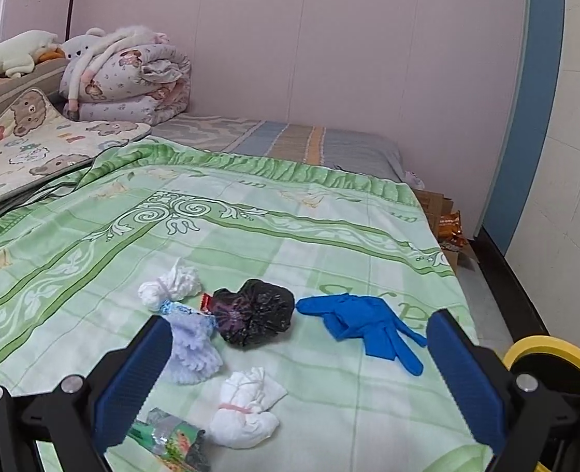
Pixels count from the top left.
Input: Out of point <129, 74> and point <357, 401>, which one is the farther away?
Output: point <129, 74>
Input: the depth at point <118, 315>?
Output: ~1.1 feet
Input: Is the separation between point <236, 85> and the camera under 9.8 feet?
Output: yes
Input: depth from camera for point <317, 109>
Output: ~5.3 feet
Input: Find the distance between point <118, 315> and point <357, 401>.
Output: ~0.9 feet
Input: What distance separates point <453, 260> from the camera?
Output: ~4.7 feet
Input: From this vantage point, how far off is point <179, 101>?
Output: ~5.2 feet
